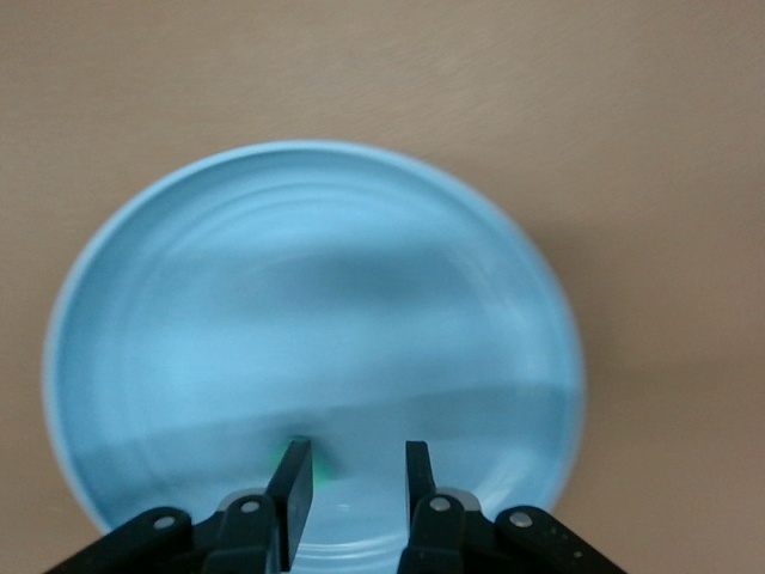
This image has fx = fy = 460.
**Quick one: fingertip distance to the blue plate at pixel column 311, row 275? A rough figure will do.**
73 mm.

